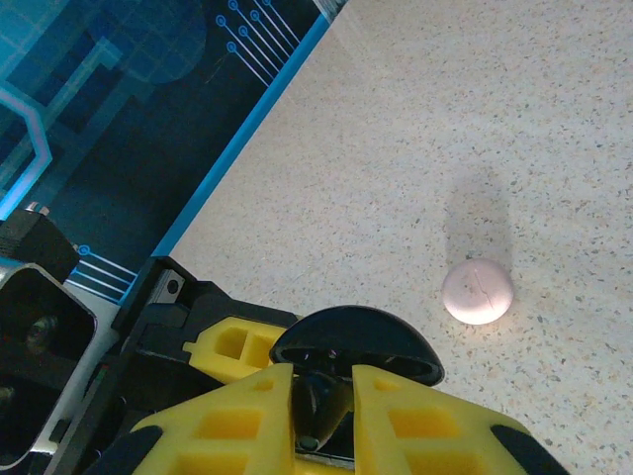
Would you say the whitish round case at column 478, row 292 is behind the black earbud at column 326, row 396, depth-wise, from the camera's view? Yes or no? yes
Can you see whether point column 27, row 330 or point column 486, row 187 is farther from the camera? point column 486, row 187
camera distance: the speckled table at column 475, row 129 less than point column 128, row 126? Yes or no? yes
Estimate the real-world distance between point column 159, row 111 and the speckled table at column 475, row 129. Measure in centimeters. 51.0
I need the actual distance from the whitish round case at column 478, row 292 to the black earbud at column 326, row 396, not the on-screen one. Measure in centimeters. 21.5
